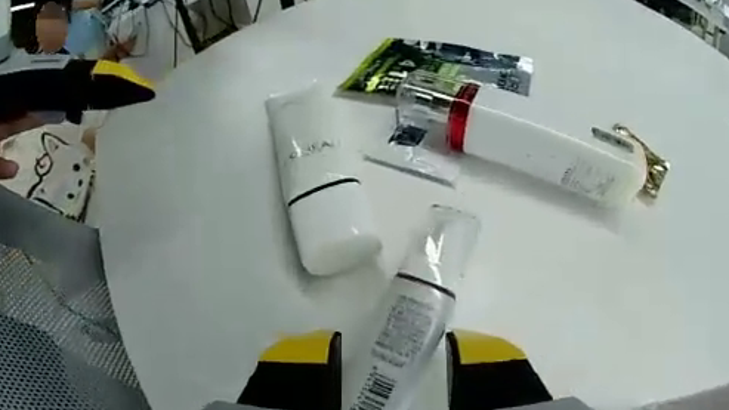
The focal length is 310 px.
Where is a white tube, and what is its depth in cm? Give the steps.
Pixel: (318, 170)
Edges: (282, 189), (358, 169)
Span in the image = sqrt((358 - 282)**2 + (189 - 169)**2) = 79 px
Actual span ~ 4.3 cm
Distance from the camera = focal length * actual span / span in the image = 310 * 4.3 / 79 = 16.9 cm
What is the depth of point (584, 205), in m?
0.175
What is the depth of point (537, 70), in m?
0.275
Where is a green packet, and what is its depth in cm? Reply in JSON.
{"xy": [385, 68], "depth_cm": 27.7}
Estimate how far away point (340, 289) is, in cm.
15.4
